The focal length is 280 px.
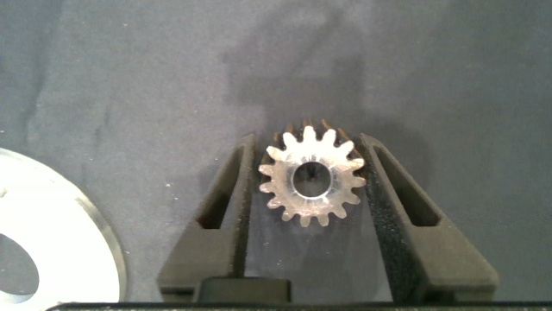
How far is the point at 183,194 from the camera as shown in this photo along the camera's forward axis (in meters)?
0.144

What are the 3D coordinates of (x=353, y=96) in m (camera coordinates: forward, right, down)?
(0.124, 0.032, -0.026)

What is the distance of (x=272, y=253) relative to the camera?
5.93 inches

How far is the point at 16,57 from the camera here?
0.128 meters

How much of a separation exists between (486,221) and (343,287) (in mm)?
80

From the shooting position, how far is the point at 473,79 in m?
0.119

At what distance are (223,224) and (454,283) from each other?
57 millimetres

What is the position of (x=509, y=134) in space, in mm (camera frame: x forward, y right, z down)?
(125, 103, -10)

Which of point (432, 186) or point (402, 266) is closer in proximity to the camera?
point (402, 266)

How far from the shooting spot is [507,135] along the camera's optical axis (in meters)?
0.125

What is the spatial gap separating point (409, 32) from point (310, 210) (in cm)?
8.5

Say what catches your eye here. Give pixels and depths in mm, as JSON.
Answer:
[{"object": "disc", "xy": [59, 225], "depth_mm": 144}, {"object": "planetary gear", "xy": [311, 176], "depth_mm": 131}]

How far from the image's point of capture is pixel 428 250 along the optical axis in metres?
0.069

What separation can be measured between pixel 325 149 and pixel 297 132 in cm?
1.9

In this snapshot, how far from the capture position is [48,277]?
15.4 cm

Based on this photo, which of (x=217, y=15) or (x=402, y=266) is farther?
(x=217, y=15)

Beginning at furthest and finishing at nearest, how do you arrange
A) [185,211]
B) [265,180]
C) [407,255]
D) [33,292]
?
[33,292], [185,211], [265,180], [407,255]

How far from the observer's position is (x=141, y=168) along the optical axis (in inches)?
5.55
